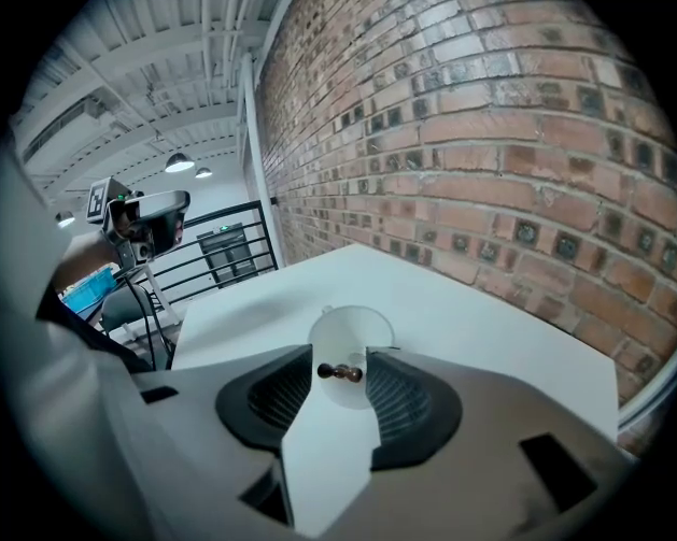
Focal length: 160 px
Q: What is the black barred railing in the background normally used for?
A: Preventing people from falling
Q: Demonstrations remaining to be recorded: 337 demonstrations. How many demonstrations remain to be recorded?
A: There are 337 demonstrations remaining to be recorded.
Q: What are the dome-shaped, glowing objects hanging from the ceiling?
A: They are pendant lamps.
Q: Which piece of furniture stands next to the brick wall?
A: A white table stands next to the brick wall.
Q: What depth would a depth sensor at the camera report for the white table at [455, 305], in m?
A: Roughly 0.273 m
